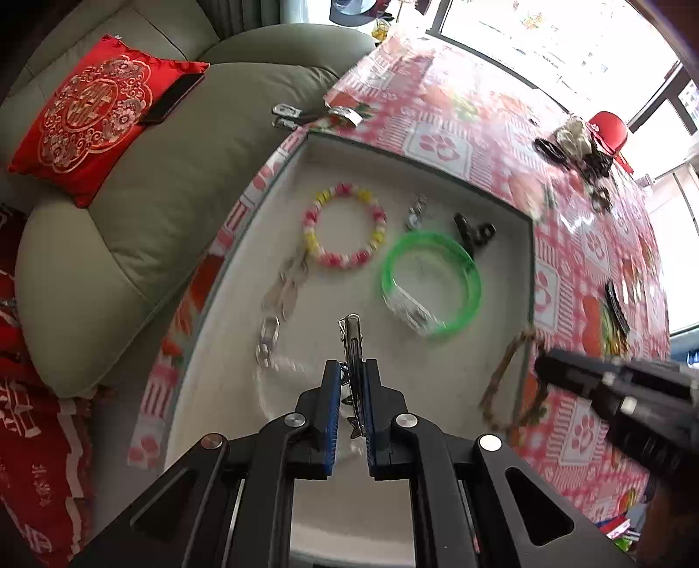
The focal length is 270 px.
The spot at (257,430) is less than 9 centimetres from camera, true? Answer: no
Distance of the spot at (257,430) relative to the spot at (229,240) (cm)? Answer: approximately 13.7 centimetres
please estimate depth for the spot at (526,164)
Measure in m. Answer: approximately 0.268 metres
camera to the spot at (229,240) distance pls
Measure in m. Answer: approximately 0.186 metres
